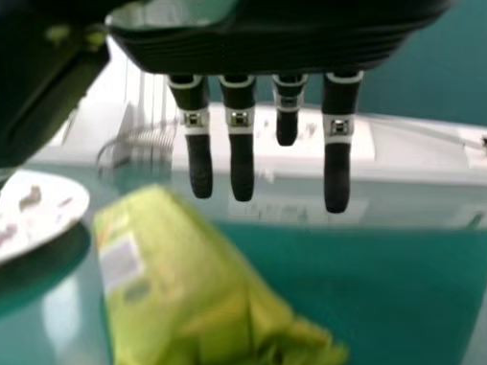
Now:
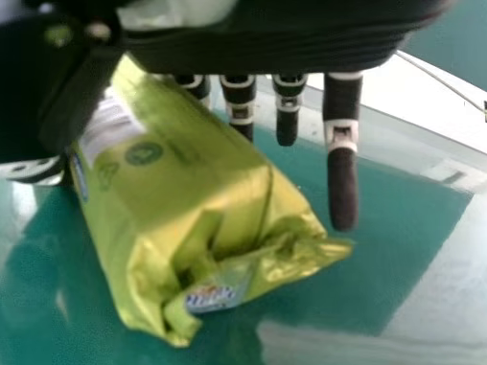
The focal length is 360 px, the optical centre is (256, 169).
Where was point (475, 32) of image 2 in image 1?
out of view
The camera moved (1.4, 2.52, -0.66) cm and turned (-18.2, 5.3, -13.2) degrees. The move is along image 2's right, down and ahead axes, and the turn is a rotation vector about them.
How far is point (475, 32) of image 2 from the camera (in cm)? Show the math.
Same point in image 1: out of view, so can't triangulate
Depth by eye ≈ 57.2 cm
